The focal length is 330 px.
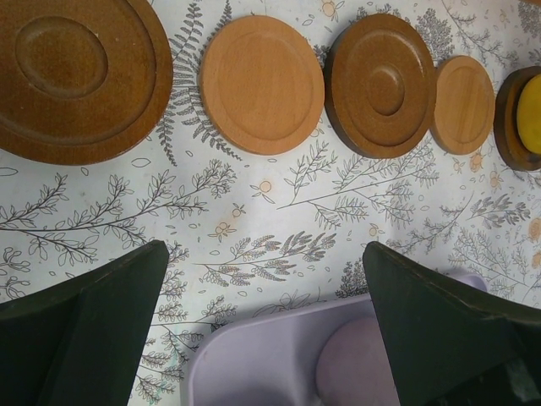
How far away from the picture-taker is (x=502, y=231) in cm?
36.0

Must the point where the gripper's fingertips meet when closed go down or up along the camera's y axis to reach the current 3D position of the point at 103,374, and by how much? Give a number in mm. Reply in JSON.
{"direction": "down", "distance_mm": 30}

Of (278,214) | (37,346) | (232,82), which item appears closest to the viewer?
(37,346)

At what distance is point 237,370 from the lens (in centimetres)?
23.3

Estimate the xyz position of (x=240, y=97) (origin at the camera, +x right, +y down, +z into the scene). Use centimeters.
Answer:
(-2.1, -7.1, 21.2)

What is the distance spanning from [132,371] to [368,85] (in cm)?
24.1

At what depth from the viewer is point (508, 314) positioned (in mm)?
70

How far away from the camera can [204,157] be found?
21.1 centimetres

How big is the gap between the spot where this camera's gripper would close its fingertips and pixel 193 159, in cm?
9.0

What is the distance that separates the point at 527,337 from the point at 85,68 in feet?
0.688

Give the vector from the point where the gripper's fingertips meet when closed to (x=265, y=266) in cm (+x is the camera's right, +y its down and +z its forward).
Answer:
(-0.1, 2.3, 8.9)

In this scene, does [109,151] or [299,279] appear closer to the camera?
[109,151]

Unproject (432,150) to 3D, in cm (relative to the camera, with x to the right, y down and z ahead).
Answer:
(14.7, -5.2, 30.0)

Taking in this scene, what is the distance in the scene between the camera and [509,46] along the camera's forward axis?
334 millimetres

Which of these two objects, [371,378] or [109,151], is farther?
[371,378]

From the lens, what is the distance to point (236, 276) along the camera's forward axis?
22.9 centimetres

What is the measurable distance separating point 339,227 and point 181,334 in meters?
0.140

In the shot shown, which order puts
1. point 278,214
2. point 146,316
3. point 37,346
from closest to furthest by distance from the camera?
point 37,346
point 146,316
point 278,214

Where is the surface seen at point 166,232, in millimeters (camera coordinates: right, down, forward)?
(-66, 15, 206)

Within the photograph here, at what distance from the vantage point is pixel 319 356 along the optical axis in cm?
26.3

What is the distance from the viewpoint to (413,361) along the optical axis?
10.1 centimetres

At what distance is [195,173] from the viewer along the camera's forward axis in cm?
21.0

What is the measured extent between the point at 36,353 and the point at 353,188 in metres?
0.233

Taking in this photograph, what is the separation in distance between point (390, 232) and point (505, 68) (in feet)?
0.719

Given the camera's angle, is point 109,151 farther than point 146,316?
Yes

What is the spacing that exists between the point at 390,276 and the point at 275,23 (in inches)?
7.11

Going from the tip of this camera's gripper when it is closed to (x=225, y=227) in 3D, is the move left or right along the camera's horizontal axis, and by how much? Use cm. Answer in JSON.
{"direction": "left", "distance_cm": 2.8}
